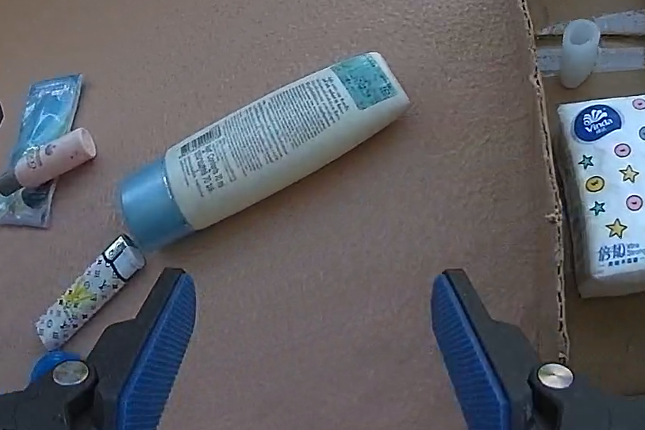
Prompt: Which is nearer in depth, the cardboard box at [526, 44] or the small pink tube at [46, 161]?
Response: I'd say the cardboard box.

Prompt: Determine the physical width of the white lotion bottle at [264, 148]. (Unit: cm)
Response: Just about 4.3 centimeters.

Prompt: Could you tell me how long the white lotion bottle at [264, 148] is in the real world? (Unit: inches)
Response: About 5.7 inches, I think.

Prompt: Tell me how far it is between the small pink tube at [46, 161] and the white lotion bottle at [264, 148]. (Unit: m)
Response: I get 0.149 meters.

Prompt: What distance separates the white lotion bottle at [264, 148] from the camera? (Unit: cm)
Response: Approximately 21.3 centimeters.

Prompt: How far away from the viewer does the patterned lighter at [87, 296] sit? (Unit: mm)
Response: Its depth is about 230 millimeters.

